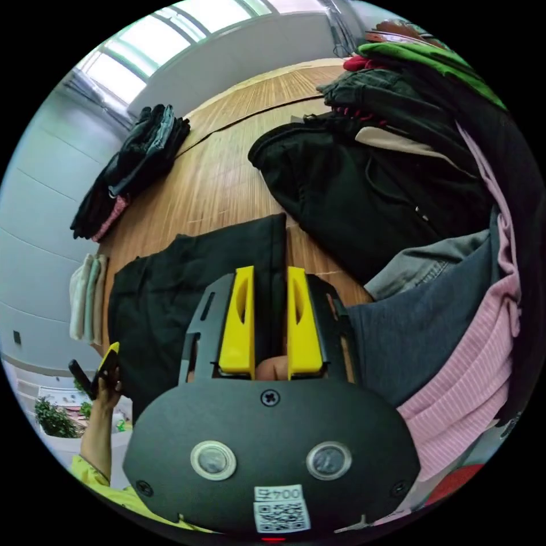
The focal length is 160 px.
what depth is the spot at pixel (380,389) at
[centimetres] 10.9
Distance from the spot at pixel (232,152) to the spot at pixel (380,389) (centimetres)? 50.8
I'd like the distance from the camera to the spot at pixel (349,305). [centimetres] 16.5
